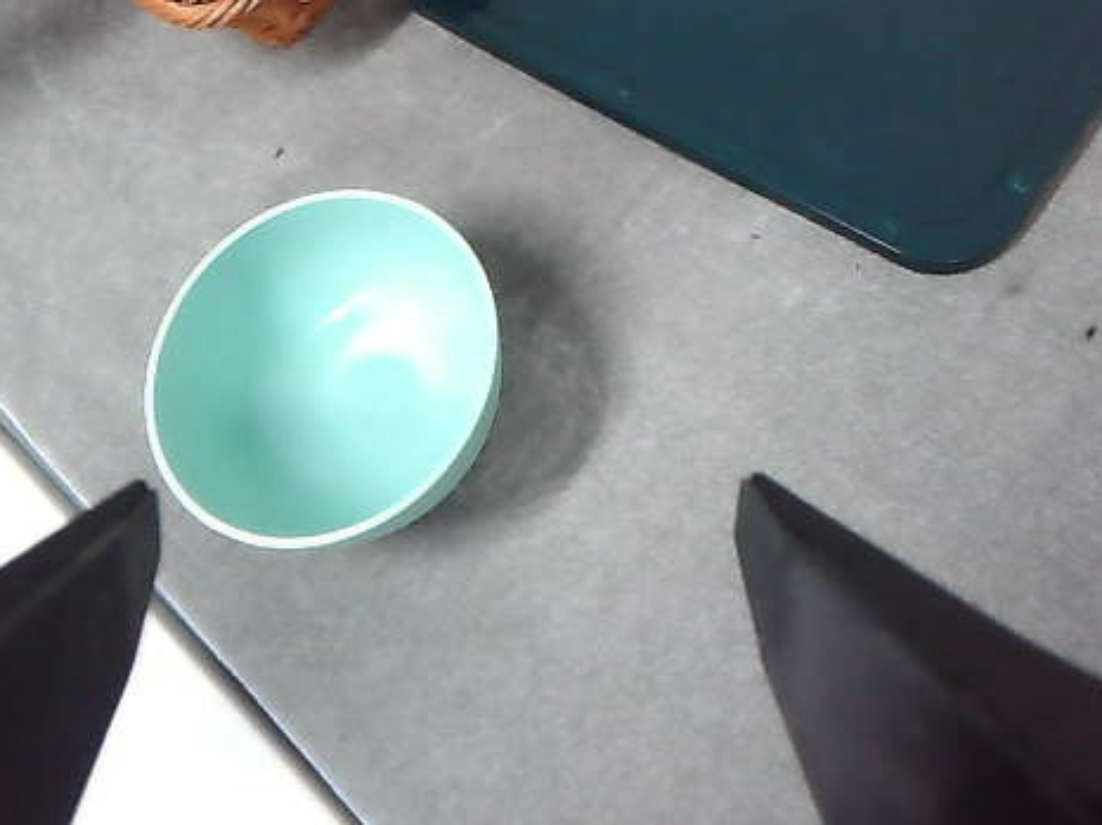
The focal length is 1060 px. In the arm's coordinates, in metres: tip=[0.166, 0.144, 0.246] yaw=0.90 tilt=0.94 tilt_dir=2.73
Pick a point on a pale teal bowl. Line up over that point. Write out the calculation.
Pale teal bowl: pixel (325, 360)
Spot straight below the gripper: (705, 735)
Error right in the picture ≈ -0.122 m
Error up in the picture ≈ 0.130 m
Picture right, in the arm's axes = (cos(yaw), sin(yaw)) = (cos(0.90), sin(0.90)) = (0.622, 0.783)
Picture up, in the arm's axes = (-sin(yaw), cos(yaw)) = (-0.783, 0.622)
Move = error right × picture right + error up × picture up = -0.122 × (0.622, 0.783) + 0.130 × (-0.783, 0.622) = (-0.178, -0.015) m
New position = tip + move = (0.166, 0.144) + (-0.178, -0.015) = (-0.012, 0.129) m
Distance to move = √((-0.178)² + (-0.015)²) = 0.179 m
Lined up before the move (within 0.02 m)? 0.179 ≥ 0.02, so no
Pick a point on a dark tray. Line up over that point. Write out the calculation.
Dark tray: pixel (878, 13)
Spot straight below the gripper: (705, 735)
Error right in the picture ≈ 0.091 m
Error up in the picture ≈ 0.236 m
Picture right, in the arm's axes = (cos(yaw), sin(yaw)) = (cos(0.90), sin(0.90)) = (0.622, 0.783)
Picture up, in the arm's axes = (-sin(yaw), cos(yaw)) = (-0.783, 0.622)
Move = error right × picture right + error up × picture up = 0.091 × (0.622, 0.783) + 0.236 × (-0.783, 0.622) = (-0.128, 0.218) m
New position = tip + move = (0.166, 0.144) + (-0.128, 0.218) = (0.038, 0.362) m
Distance to move = √((-0.128)² + 0.218²) = 0.253 m
Lined up before the move (within 0.02 m)? 0.253 ≥ 0.02, so no
